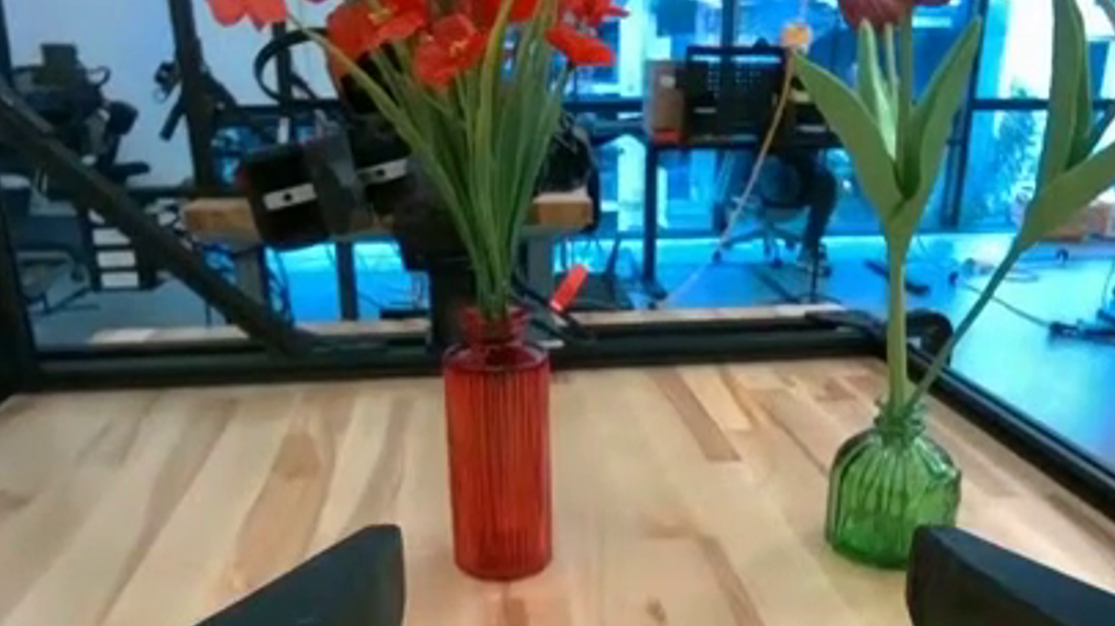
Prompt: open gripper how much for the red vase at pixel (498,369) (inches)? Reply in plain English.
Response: It measures about 1.9 in.

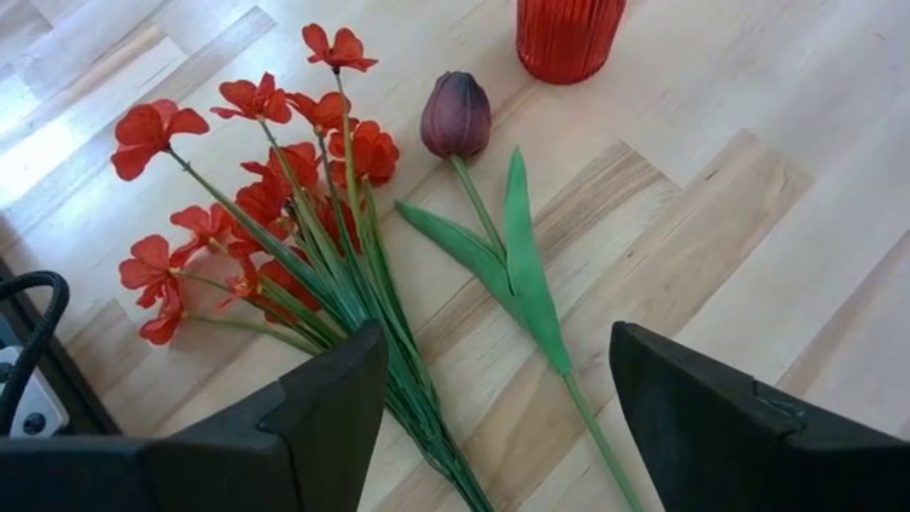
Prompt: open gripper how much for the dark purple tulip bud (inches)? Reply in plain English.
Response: It measures about 1.3 in.

